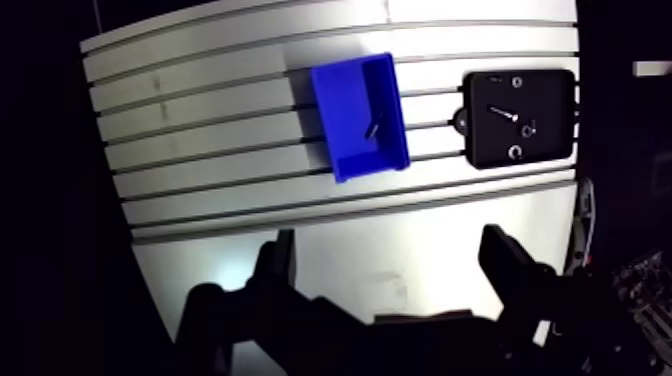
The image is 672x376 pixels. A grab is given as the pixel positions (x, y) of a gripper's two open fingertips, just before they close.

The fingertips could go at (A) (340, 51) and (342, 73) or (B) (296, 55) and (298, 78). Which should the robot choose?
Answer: A

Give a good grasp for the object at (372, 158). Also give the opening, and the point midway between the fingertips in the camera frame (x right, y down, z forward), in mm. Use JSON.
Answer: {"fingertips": [[302, 94], [334, 94]], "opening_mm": 41, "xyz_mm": [-4, -127, 488]}

